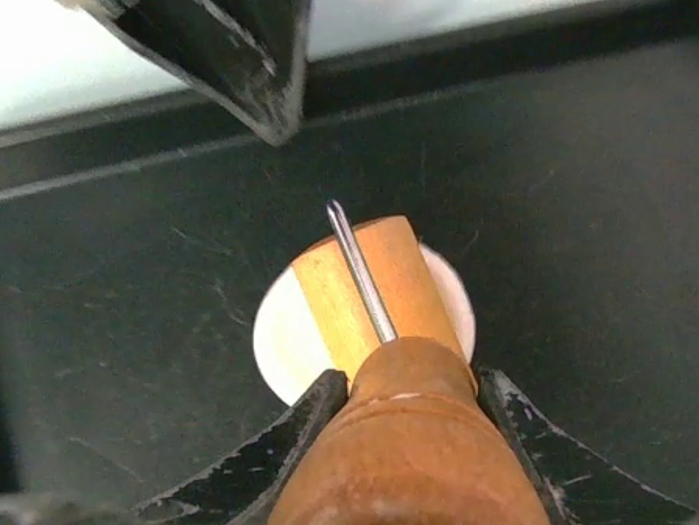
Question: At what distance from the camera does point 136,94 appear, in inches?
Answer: Roughly 10.4 inches

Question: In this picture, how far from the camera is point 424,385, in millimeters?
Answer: Roughly 108 millimeters

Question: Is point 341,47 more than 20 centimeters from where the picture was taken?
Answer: Yes

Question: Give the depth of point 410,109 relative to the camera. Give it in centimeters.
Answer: Roughly 25.9 centimeters

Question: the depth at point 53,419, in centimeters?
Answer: Roughly 25.3 centimeters

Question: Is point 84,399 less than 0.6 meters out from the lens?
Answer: Yes

